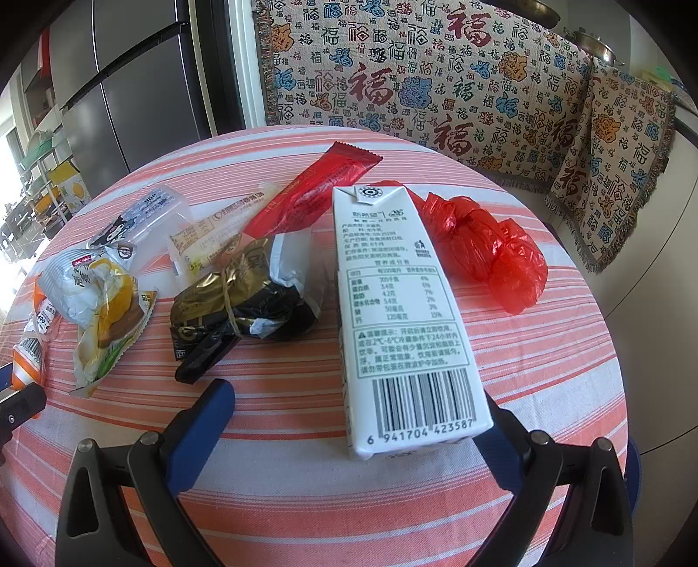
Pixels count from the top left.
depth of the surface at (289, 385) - 11.4 centimetres
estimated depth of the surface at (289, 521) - 7.8 centimetres
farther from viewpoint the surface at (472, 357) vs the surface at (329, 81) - the surface at (329, 81)
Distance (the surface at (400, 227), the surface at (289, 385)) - 8.3 centimetres
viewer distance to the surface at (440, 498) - 8.3 centimetres
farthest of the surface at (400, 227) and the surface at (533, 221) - the surface at (533, 221)
